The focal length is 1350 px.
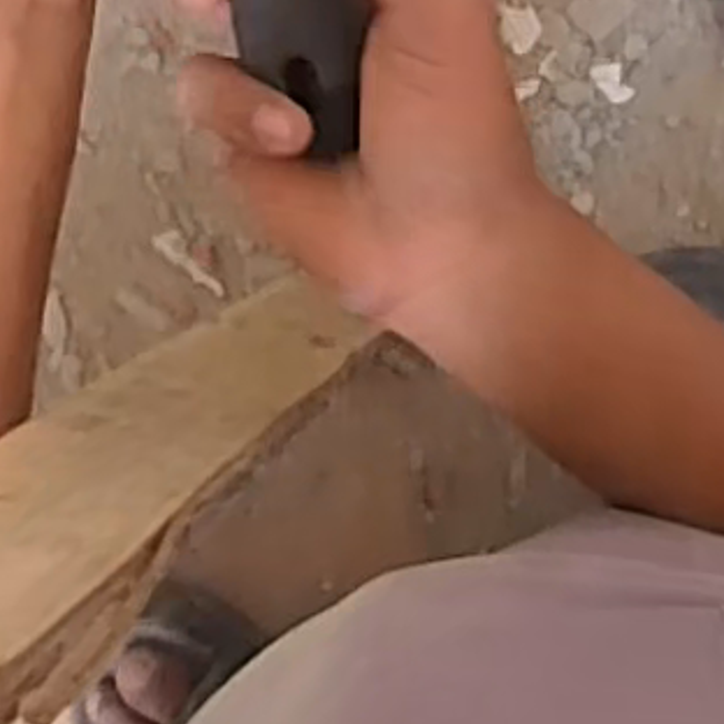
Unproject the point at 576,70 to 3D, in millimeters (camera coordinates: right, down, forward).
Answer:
(95, -129, 586)

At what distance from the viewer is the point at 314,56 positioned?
12.69 inches

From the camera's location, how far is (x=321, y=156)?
0.34 metres

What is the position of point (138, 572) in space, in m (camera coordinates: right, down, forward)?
(-0.045, 0.043, 0.298)

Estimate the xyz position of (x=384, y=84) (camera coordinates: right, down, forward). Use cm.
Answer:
(0.5, -6.5, 31.7)

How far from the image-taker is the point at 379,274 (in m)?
0.34

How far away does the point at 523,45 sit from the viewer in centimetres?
58.6

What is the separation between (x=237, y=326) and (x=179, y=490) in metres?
0.16

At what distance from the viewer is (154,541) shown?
307 mm

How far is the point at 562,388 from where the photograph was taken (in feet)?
1.17

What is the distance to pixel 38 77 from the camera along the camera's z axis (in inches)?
12.97

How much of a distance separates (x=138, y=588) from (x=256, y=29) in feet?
0.43

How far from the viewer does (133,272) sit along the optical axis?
646 mm

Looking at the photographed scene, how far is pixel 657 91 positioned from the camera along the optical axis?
0.58 metres
